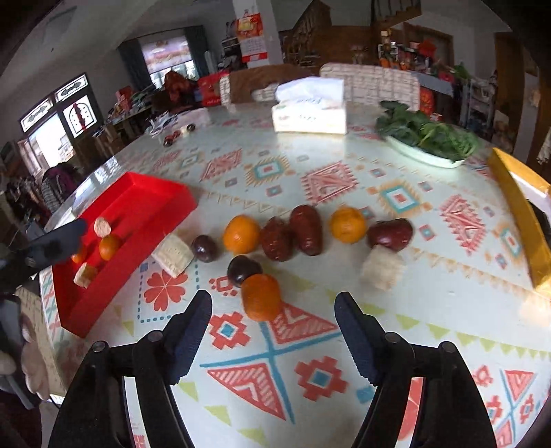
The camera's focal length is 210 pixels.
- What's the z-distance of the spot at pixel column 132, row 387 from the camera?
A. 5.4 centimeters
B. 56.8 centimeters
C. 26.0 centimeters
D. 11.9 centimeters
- D
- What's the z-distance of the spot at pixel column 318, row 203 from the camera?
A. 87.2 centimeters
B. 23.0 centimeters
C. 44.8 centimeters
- B
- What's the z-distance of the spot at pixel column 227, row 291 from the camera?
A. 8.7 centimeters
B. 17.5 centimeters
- B
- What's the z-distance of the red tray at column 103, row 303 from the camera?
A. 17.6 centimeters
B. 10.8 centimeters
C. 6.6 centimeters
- A
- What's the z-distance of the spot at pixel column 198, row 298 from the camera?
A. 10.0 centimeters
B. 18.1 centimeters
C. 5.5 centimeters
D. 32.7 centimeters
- A
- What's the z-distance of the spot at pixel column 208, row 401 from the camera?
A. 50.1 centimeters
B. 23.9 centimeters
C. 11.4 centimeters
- C
